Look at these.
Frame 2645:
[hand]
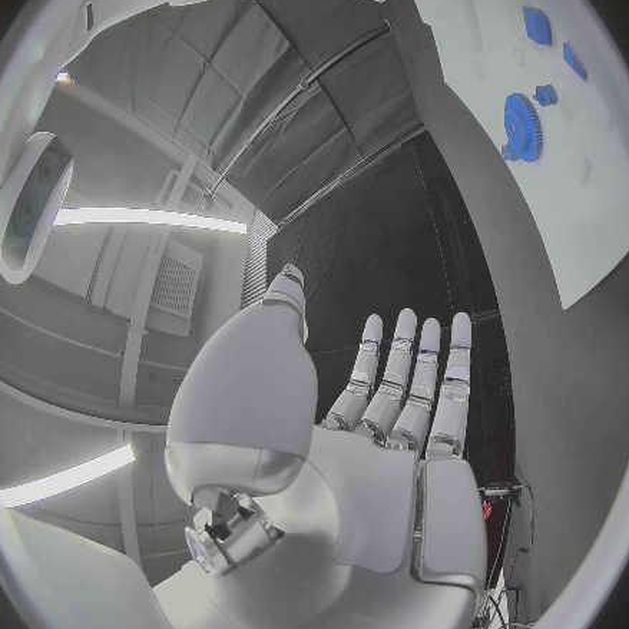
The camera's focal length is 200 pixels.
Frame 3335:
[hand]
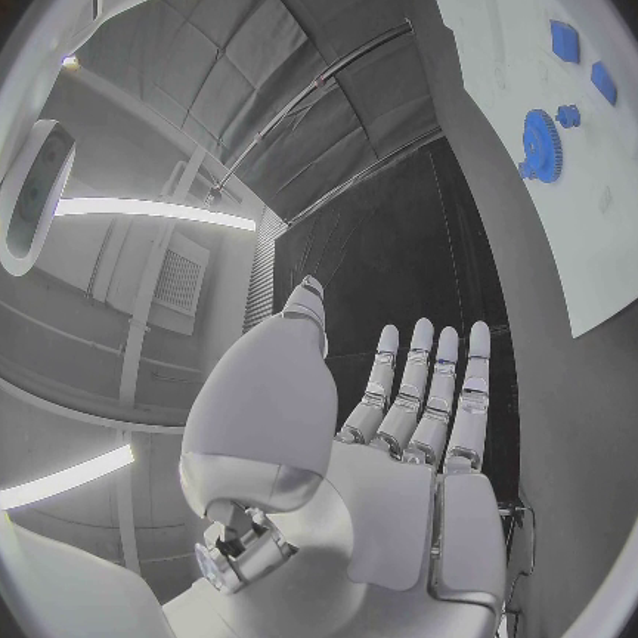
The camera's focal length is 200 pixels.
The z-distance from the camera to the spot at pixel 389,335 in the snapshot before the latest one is 0.773 metres.
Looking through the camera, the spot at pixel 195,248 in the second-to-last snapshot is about 2.075 metres away.
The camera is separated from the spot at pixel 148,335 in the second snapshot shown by 1.508 metres.
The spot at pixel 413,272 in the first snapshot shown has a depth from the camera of 0.757 metres.
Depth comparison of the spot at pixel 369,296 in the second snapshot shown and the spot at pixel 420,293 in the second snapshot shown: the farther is the spot at pixel 369,296 in the second snapshot shown.
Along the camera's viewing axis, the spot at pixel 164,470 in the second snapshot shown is 1.244 metres out.
